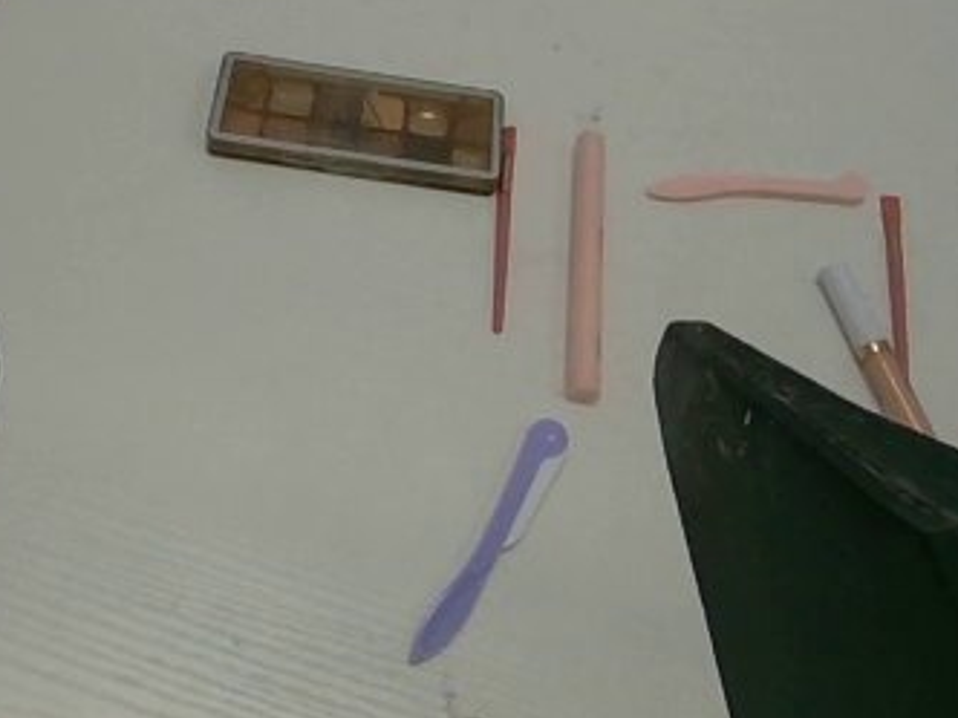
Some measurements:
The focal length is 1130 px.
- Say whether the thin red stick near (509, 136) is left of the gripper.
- No
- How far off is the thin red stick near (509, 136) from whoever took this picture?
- Approx. 51.6 centimetres
